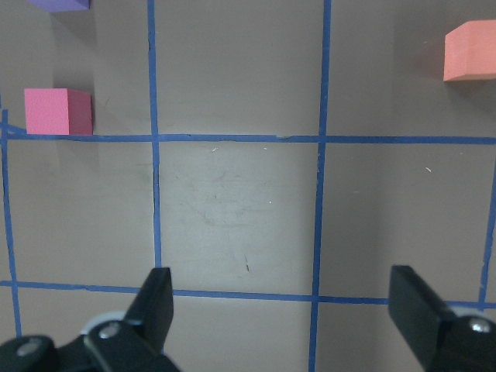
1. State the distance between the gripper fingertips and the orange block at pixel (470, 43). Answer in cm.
40.8 centimeters.
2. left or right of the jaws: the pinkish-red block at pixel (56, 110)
Left.
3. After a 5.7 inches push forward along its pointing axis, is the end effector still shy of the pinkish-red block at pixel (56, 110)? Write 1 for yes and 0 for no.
1
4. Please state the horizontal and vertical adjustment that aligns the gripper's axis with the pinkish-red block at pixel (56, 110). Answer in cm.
27.8 centimeters left, then 6.9 centimeters up.
